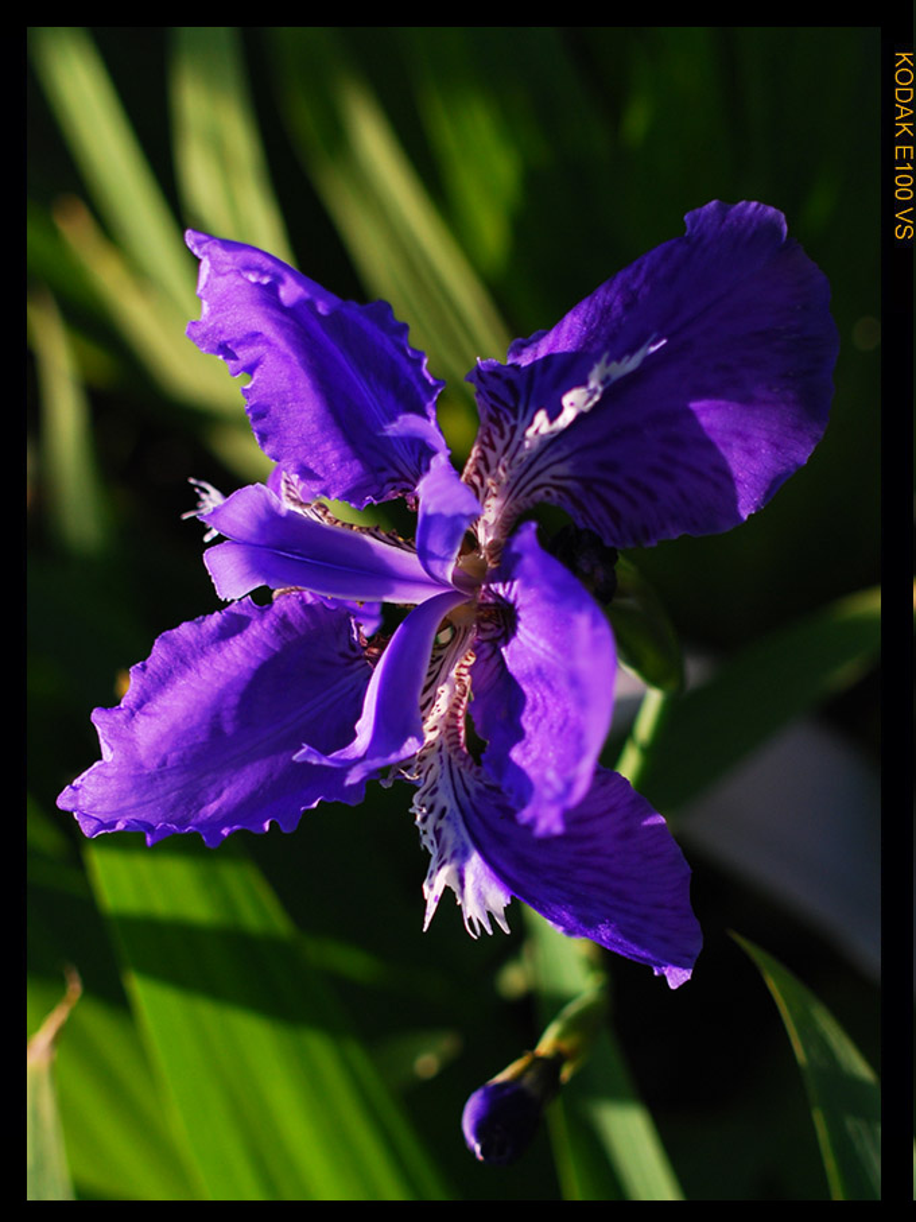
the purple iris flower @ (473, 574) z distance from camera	17 cm.
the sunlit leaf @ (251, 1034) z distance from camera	21 cm.
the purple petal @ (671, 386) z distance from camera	16 cm.
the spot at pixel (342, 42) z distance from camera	28 cm.
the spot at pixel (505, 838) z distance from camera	16 cm.
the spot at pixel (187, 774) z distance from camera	17 cm.
